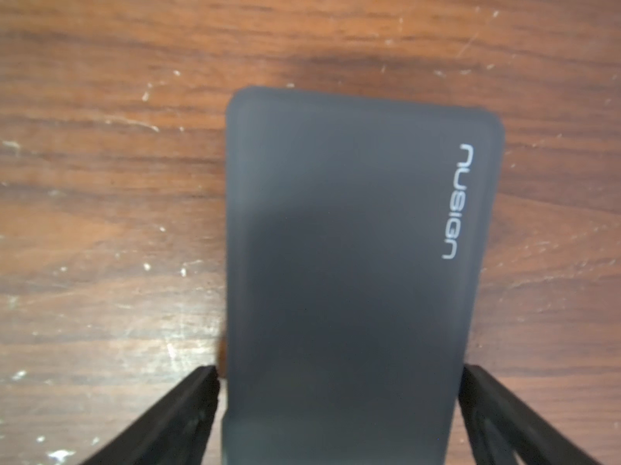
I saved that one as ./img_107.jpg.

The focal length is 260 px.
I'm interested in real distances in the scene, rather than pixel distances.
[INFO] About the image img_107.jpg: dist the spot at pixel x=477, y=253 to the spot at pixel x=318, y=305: 4.6 cm
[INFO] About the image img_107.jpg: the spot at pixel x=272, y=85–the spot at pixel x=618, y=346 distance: 16.8 cm
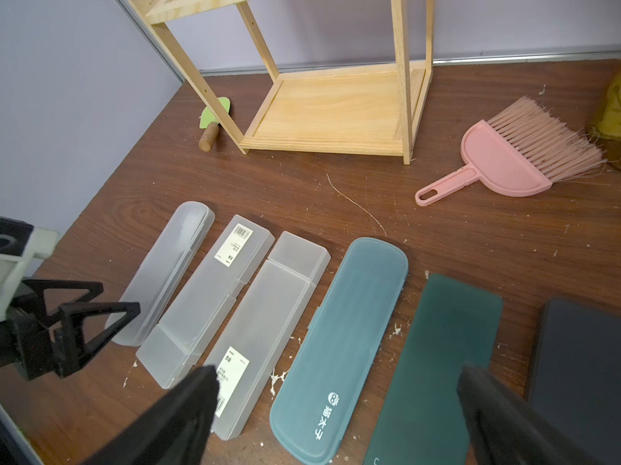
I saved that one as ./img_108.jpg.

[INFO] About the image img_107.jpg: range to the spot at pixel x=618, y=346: 10.0 cm
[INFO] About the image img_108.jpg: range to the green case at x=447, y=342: 23.5 cm
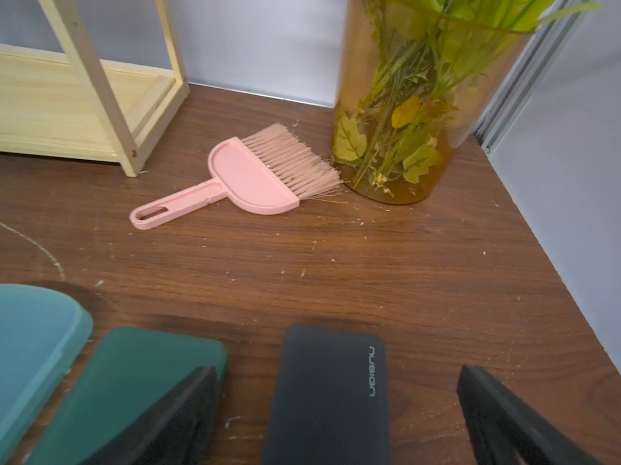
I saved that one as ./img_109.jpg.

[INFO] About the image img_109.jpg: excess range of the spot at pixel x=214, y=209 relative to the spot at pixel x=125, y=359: 11.2 cm
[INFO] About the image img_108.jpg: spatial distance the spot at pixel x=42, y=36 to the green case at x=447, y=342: 85.9 cm
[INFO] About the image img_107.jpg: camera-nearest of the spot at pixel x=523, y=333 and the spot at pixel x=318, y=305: the spot at pixel x=318, y=305
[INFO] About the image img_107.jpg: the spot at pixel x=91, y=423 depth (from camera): 10.0 cm
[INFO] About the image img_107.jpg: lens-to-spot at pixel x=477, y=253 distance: 7.0 cm
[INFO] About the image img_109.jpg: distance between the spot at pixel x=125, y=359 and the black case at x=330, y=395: 12.2 cm
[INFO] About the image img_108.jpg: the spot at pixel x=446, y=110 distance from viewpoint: 39.0 cm
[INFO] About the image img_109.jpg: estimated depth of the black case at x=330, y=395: 15.8 cm
